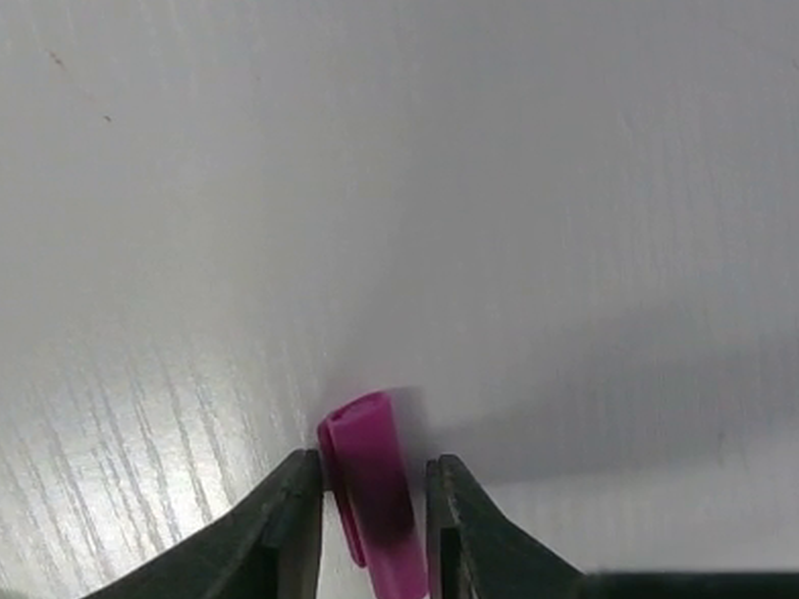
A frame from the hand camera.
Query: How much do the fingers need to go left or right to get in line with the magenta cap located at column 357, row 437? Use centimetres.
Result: left: 0.6
